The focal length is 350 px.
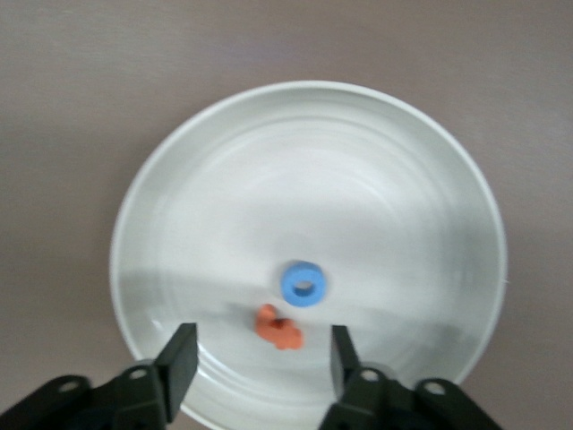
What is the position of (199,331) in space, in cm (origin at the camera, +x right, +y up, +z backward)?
(-5.1, -6.6, -19.8)

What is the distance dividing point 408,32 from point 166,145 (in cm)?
13.2

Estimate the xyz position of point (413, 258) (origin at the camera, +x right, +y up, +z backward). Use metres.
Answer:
(0.070, -0.024, -0.194)

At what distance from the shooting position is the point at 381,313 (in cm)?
20.1

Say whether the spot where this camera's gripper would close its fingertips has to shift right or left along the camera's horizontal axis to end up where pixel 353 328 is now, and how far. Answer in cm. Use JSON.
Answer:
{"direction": "right", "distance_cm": 4.9}

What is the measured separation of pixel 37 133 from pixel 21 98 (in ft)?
0.061

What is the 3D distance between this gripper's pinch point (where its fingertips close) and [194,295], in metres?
0.055

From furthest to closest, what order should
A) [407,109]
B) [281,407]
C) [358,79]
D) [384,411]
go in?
[281,407] > [358,79] > [407,109] > [384,411]

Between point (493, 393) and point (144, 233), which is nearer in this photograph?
point (144, 233)

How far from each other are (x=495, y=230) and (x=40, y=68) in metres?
0.242

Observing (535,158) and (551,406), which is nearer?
(535,158)

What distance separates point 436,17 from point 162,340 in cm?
22.2

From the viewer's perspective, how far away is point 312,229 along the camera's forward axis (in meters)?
0.190

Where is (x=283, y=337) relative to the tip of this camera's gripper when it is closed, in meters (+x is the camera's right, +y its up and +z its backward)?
(0.008, -0.009, -0.033)

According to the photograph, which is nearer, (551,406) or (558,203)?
(558,203)

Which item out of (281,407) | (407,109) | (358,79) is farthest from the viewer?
(281,407)

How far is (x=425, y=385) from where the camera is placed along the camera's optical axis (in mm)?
105

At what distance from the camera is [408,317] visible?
0.200m

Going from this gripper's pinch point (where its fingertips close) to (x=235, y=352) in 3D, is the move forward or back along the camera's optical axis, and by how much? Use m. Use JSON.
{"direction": "forward", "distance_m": 0.039}

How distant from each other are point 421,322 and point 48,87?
0.779ft

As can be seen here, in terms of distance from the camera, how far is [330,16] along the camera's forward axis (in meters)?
0.172

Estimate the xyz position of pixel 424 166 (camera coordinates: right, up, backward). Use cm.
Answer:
(6.9, 2.6, -17.5)

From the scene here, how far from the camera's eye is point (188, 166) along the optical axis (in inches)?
6.77

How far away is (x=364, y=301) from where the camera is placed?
0.655 ft

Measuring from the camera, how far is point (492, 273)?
17.7 cm

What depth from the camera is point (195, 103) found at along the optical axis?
17.9 cm

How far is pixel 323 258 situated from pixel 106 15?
0.166m
